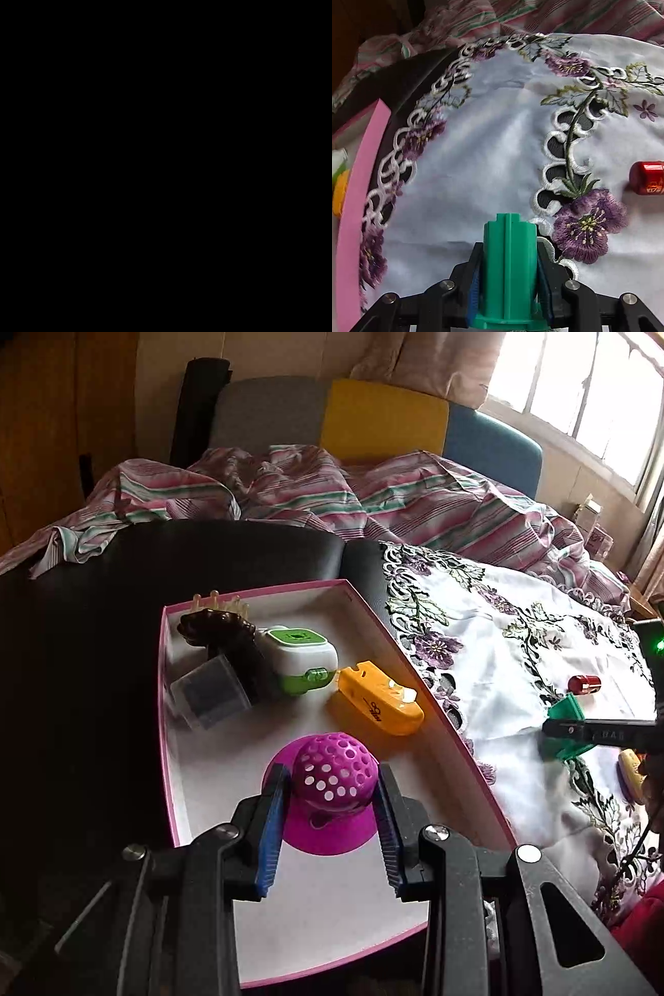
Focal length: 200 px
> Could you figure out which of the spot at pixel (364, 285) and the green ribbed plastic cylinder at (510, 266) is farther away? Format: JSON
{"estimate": "spot at pixel (364, 285)"}
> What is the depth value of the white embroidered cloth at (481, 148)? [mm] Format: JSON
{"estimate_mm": 176}
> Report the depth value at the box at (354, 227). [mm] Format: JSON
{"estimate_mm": 150}
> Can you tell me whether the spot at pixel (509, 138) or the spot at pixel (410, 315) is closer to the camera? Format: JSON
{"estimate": "spot at pixel (410, 315)"}
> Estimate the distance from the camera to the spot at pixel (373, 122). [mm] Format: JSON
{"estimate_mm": 215}
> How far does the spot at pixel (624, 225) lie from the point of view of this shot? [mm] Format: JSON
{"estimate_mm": 113}
